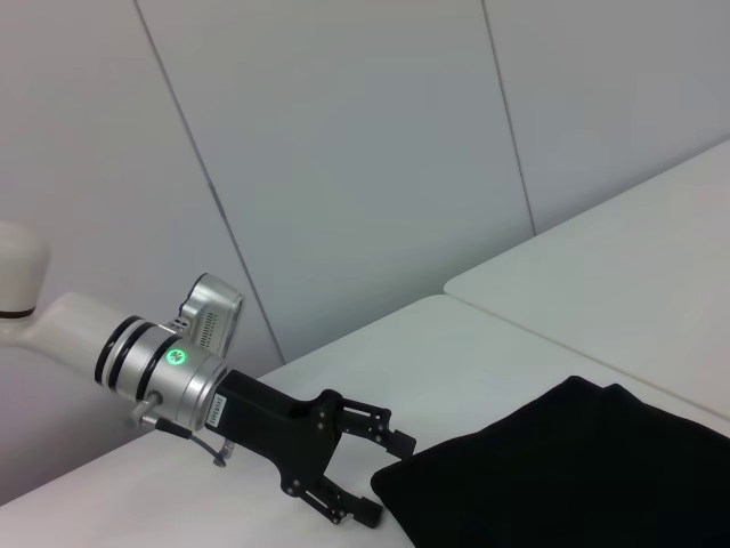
**Question:** What depth would a depth sensor at the camera report for the surface at x=541, y=378? I need it in cm.
**Answer:** 63.6

**Question:** Looking at this photo, what's the depth of the surface at x=72, y=154? I need it in cm.
**Answer:** 75.4

**Question:** What is the depth value of the surface at x=519, y=130? I need it in cm.
**Answer:** 95.2

